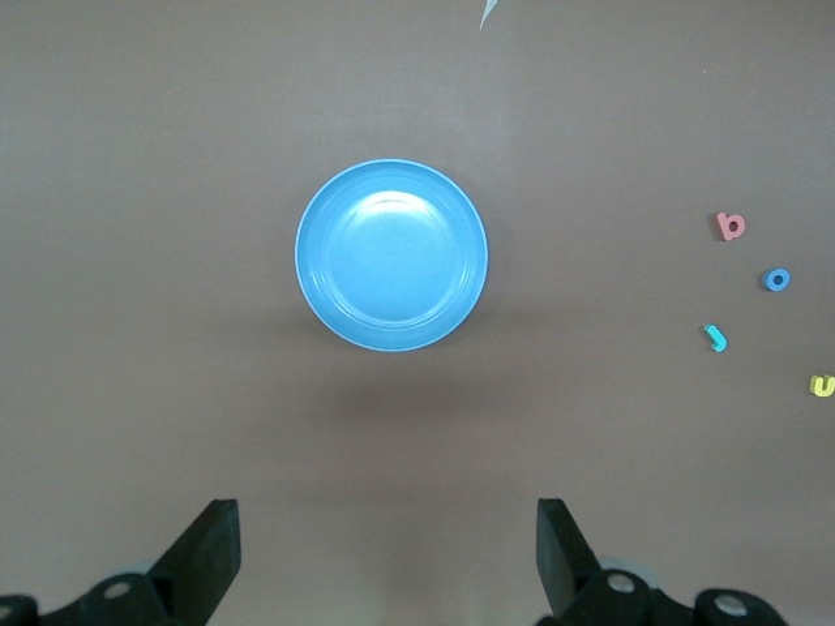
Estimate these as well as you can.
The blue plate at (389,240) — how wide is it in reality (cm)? The blue plate at (389,240) is approximately 19.6 cm in width.
